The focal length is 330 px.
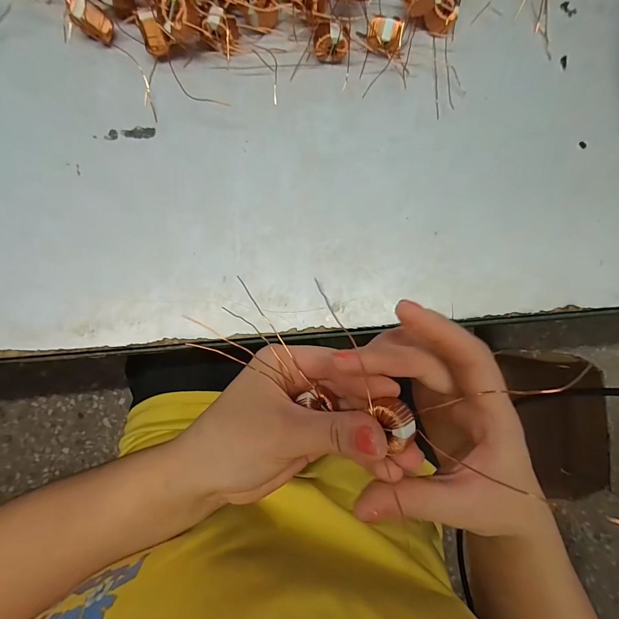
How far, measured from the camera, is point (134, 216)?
226 millimetres

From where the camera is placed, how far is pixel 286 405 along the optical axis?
6.85 inches

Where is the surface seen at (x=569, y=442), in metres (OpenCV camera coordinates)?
(0.561, 0.286, 0.717)

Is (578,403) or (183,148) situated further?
(578,403)

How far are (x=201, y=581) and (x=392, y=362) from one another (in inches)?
5.84

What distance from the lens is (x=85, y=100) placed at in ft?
0.750

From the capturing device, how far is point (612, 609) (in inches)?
36.51

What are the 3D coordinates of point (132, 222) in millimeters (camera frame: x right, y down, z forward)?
(-120, -59, 226)

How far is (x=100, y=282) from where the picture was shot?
22.1 centimetres

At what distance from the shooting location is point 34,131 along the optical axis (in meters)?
0.224

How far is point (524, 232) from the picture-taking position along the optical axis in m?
0.250

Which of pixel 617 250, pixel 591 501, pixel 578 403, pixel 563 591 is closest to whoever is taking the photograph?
pixel 563 591

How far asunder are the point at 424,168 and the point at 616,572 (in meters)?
1.325

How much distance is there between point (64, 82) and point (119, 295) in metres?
0.150

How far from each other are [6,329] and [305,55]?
278 mm

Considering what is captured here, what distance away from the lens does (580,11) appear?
27.3cm

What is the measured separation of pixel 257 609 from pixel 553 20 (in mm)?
455

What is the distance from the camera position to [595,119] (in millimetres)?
265

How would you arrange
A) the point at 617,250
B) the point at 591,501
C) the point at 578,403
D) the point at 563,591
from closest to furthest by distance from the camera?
the point at 563,591 < the point at 617,250 < the point at 578,403 < the point at 591,501

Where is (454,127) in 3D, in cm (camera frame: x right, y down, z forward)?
(11.2, -14.0, 25.5)

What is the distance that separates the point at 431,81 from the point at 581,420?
76.0 cm

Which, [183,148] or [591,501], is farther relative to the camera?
[591,501]

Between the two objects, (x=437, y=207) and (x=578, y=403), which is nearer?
(x=437, y=207)
